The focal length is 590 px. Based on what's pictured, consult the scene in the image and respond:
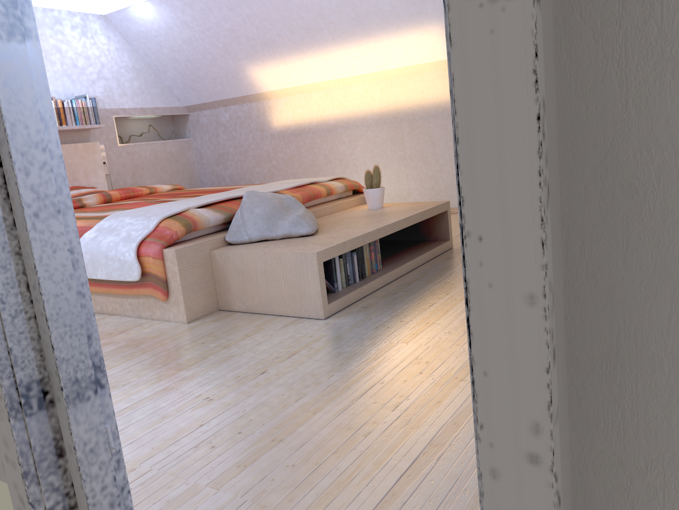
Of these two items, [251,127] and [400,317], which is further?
[251,127]

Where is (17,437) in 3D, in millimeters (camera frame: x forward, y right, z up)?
(1077, -589, -333)

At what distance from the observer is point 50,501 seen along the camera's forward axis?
1127 millimetres

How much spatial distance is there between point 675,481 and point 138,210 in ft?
9.72

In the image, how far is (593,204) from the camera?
0.61 meters

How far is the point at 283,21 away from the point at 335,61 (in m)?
0.57

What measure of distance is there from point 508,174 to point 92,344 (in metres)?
0.97

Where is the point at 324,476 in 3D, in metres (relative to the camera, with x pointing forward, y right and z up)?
(1.39, -0.04, -0.52)

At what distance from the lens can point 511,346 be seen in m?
0.51

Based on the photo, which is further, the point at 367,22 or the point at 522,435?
the point at 367,22

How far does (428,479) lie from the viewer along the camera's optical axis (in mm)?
1333

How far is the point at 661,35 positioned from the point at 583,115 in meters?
0.10

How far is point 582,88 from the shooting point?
23.3 inches

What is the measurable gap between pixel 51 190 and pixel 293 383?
3.58ft

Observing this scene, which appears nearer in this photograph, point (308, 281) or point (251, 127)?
point (308, 281)

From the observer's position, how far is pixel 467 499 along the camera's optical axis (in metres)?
1.24

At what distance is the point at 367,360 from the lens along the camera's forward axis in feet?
6.80

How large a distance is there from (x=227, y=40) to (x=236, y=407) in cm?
454

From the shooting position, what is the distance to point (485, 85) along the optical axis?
1.54 ft

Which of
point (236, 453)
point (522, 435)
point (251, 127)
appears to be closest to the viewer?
point (522, 435)

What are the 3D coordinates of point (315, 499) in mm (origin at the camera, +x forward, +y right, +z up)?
(1307, -54, -542)

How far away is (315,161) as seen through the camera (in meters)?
5.93

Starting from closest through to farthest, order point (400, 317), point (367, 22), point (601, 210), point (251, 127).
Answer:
point (601, 210)
point (400, 317)
point (367, 22)
point (251, 127)
